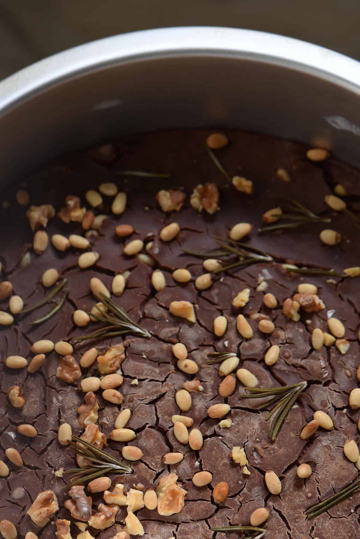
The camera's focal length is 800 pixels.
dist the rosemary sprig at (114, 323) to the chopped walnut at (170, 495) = 8.2 cm.
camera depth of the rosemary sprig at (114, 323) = 37.4 cm.
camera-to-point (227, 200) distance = 39.1 cm.
